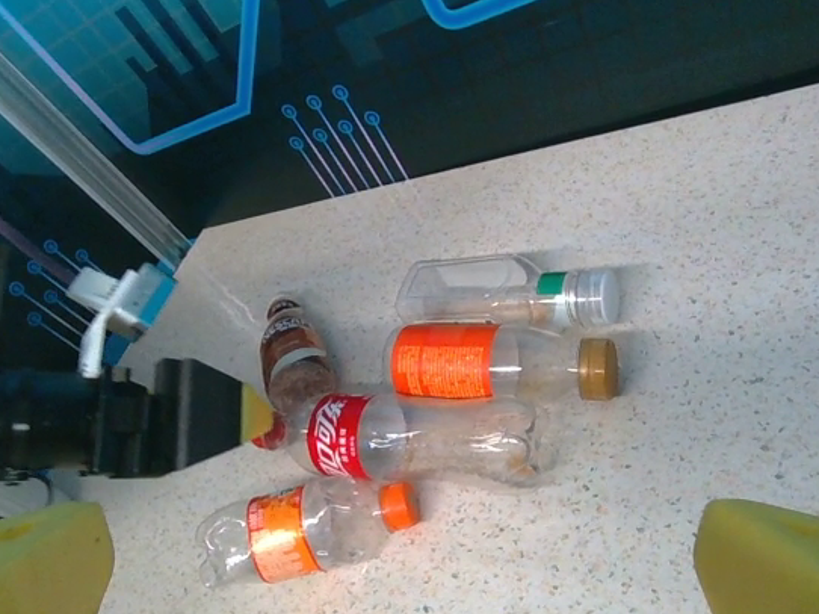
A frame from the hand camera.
Once the picture is rotated 180 degrees, which would have the smaller top-origin y pixel value, the orange cap at (x=398, y=498) or the orange-label bottle at (x=438, y=359)?

The orange cap

Suppose you tipped the photo onto its side so its top edge faced right. Which of the orange cap at (x=398, y=498) or the orange-label bottle at (x=438, y=359) would sit nearer the right edge?

The orange-label bottle

